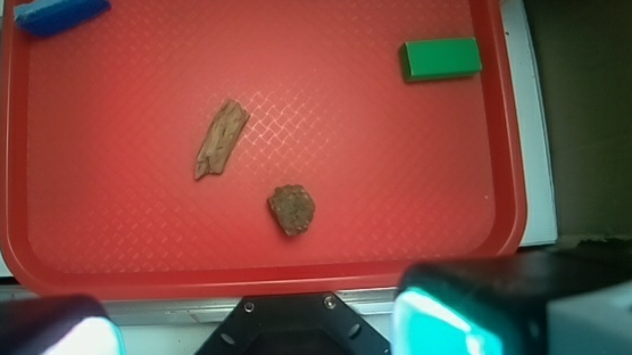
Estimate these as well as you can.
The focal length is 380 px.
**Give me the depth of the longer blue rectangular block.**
Seen from the camera, the longer blue rectangular block lies at a depth of 28.8 cm.

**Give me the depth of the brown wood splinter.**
Seen from the camera, the brown wood splinter lies at a depth of 29.3 cm.

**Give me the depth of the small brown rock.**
Seen from the camera, the small brown rock lies at a depth of 28.2 cm.

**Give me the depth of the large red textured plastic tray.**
Seen from the camera, the large red textured plastic tray lies at a depth of 29.2 cm.

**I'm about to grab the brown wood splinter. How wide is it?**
Edge to edge, the brown wood splinter spans 2.4 cm.

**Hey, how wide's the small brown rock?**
The width across the small brown rock works out to 3.2 cm.

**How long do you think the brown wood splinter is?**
The longest visible dimension of the brown wood splinter is 6.5 cm.

